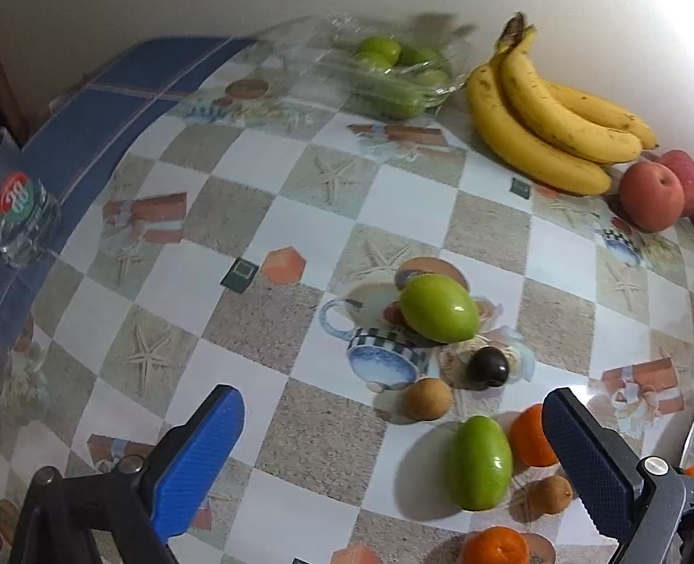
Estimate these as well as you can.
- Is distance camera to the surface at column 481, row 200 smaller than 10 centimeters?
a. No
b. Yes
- a
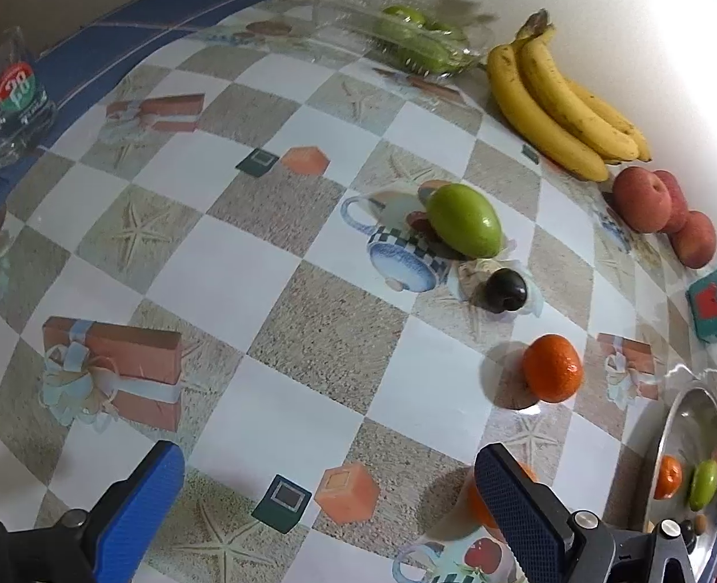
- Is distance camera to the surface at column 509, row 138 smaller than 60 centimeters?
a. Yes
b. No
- a
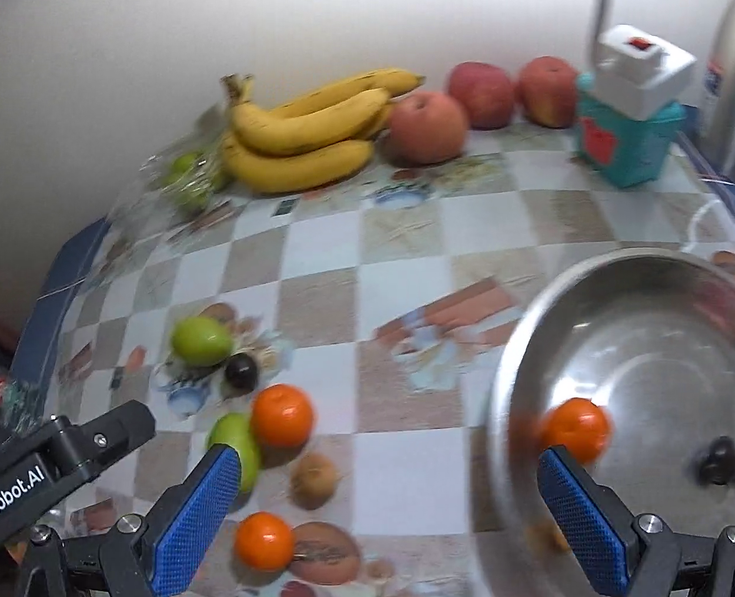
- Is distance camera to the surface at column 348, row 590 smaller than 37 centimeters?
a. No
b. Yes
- b
